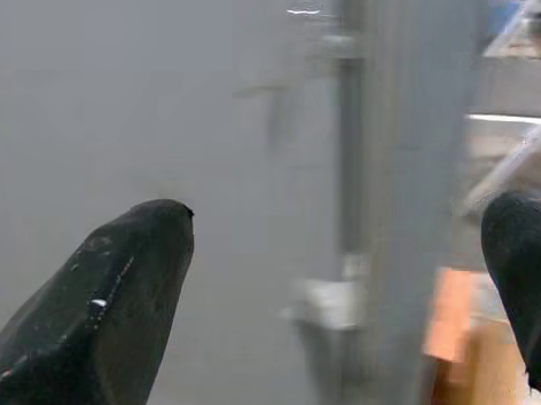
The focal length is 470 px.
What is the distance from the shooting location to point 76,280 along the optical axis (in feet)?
0.227

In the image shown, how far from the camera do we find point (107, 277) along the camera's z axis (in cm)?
6.9

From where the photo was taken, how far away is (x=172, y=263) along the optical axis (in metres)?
0.084

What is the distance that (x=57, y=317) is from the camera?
0.063 metres

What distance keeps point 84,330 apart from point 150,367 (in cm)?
2.6

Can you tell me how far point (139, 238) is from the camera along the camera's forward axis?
0.248 ft

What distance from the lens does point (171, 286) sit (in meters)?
0.088

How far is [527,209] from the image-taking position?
0.086 m

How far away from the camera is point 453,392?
82.9 cm

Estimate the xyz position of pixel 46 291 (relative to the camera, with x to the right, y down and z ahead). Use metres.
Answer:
(-0.032, 0.013, 0.069)

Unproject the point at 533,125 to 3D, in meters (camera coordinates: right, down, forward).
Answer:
(0.536, -0.158, 0.898)

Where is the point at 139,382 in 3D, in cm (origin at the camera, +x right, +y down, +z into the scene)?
(-2.2, 3.0, 7.9)

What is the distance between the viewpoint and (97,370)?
6.5cm
